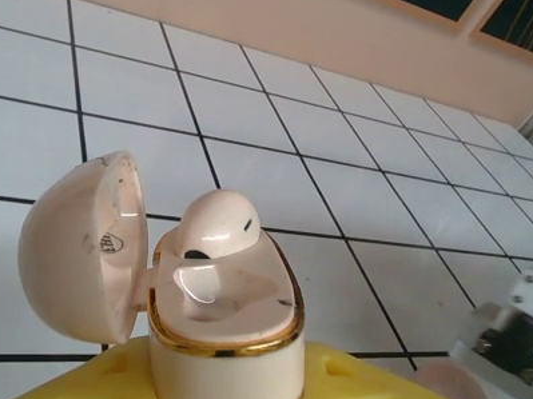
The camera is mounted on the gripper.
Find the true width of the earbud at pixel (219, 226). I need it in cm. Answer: 1.5 cm
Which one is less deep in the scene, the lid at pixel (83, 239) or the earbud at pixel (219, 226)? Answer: the lid
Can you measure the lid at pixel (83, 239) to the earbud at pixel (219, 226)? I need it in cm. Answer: 2.9 cm
